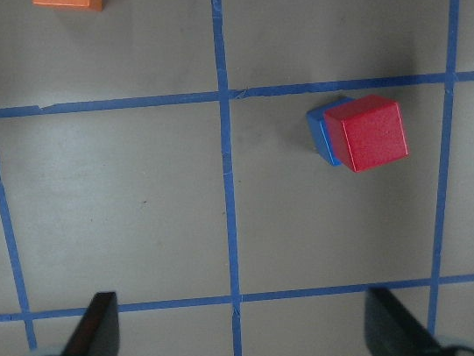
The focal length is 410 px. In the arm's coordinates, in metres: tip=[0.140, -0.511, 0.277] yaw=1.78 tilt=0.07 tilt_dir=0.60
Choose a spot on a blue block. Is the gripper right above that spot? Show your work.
Blue block: at (320, 130)
Where the gripper would land: (212, 159)
Gap right in the image ≈ 0.101 m
Gap up in the image ≈ 0.034 m
Image right, in the arm's axes = (cos(yaw), sin(yaw)) = (cos(1.78), sin(1.78)) = (-0.208, 0.978)
Image up, in the arm's axes = (-sin(yaw), cos(yaw)) = (-0.978, -0.208)
Move = gap right * image right + gap up * image up = 0.101 * (-0.208, 0.978) + 0.034 * (-0.978, -0.208) = (-0.054, 0.092) m
New position = tip + move = (0.140, -0.511) + (-0.054, 0.092) = (0.086, -0.419) m
Length of the move = sqrt((-0.054)^2 + 0.092^2) = 0.107 m
Lined up (within 0.02 m)? 0.107 >= 0.02, so no
